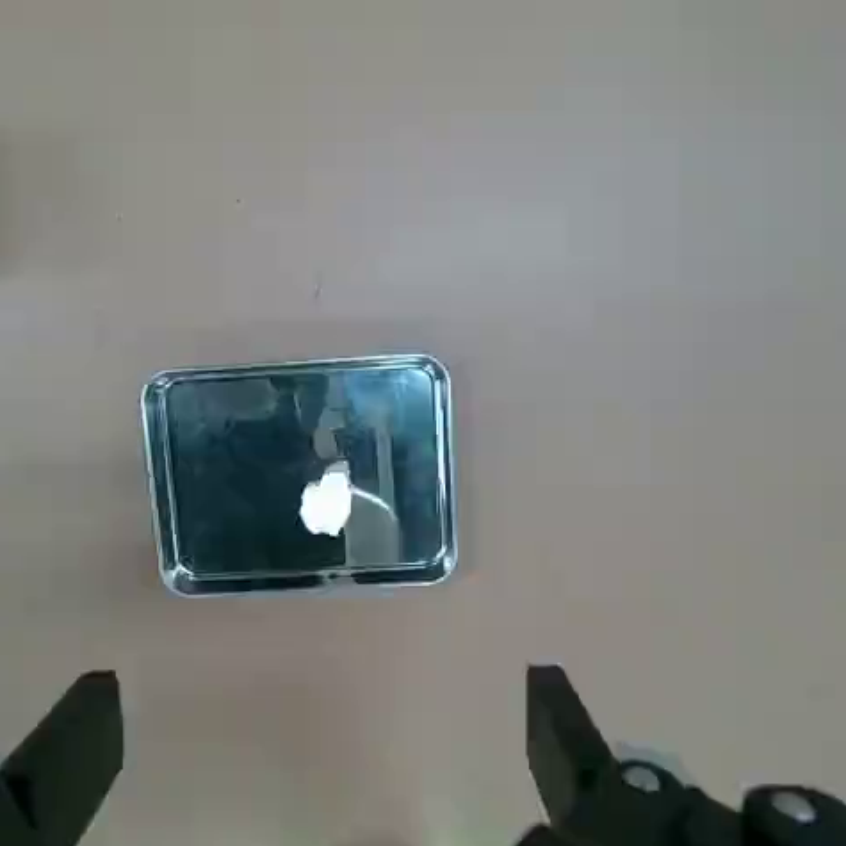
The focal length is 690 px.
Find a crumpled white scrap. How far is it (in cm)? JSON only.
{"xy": [326, 503], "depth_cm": 61.4}
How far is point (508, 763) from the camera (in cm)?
65.4
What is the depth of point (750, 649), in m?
0.633
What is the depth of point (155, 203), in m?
0.582
